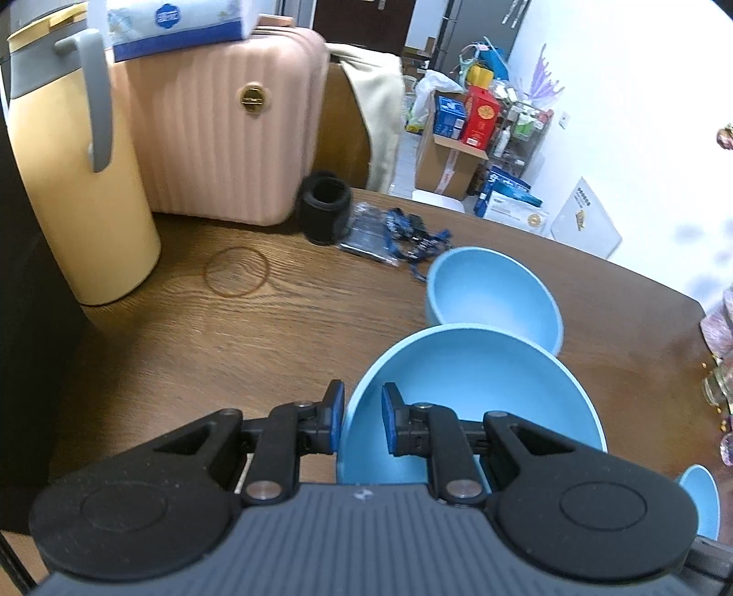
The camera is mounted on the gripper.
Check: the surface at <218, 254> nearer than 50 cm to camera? Yes.
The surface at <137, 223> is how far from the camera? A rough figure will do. 29 cm.
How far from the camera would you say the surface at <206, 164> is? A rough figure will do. 32 cm.
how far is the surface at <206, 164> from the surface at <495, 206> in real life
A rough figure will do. 145 cm.
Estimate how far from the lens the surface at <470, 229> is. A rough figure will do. 49 cm.
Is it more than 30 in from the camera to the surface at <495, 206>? Yes.
